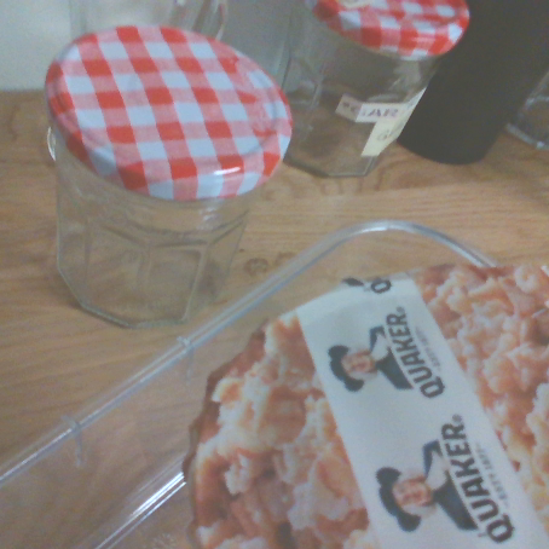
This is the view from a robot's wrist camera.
**Depth estimate for the red-checked jar at (163, 171), please.**
0.233 meters.

**Tell me how wide the red-checked jar at (163, 171) is.**
0.078 meters.

**How long do you think the red-checked jar at (163, 171) is?**
0.118 meters.

